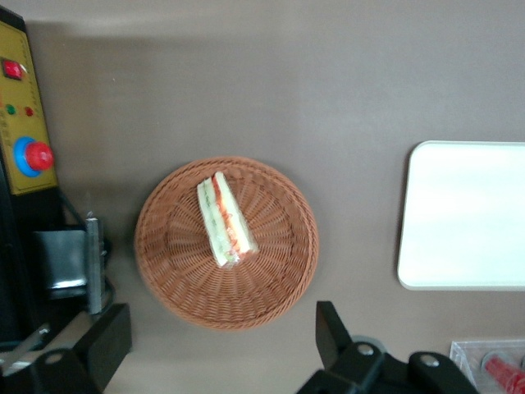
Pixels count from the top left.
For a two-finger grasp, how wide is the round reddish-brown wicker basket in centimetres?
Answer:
29.5
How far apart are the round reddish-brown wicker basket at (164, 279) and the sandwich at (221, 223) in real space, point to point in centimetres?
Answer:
17.2
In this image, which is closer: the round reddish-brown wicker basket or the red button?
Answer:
red button
